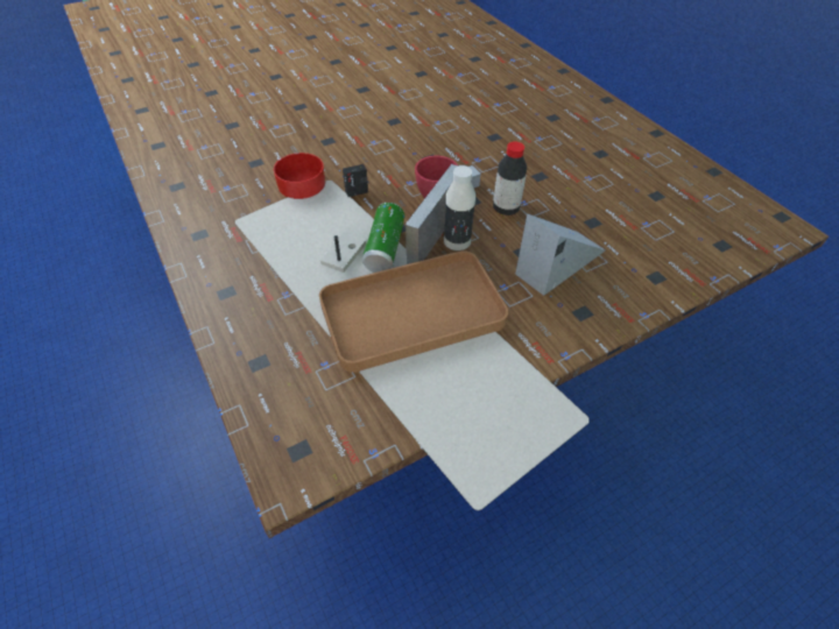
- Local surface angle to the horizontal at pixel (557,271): 90 degrees
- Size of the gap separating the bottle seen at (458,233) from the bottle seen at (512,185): 8.9 cm
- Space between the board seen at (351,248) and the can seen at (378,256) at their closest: 1.1 cm
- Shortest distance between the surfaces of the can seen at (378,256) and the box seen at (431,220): 1.8 cm
